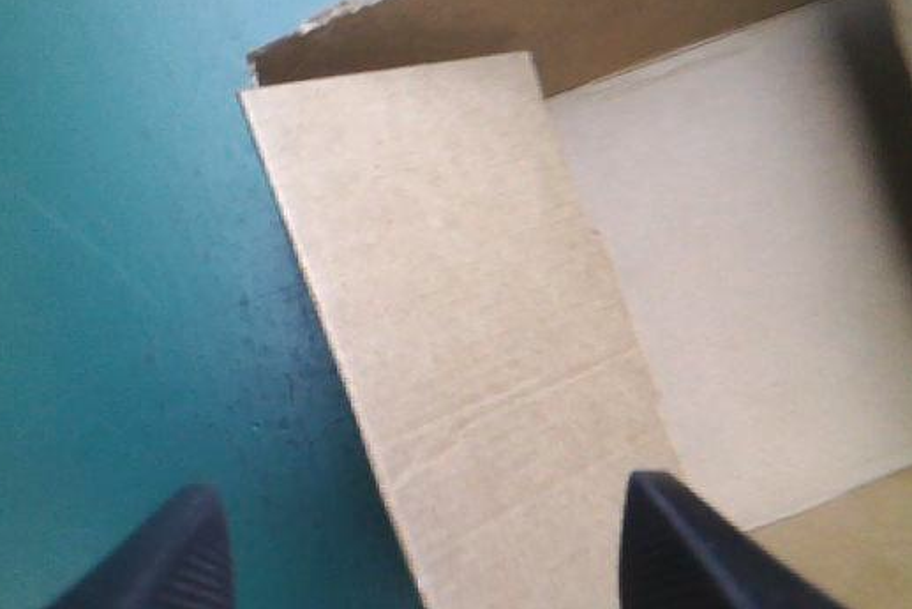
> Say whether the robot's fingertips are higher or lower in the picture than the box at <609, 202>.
lower
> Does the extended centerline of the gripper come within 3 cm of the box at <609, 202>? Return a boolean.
false
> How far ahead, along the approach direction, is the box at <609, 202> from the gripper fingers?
21.6 cm
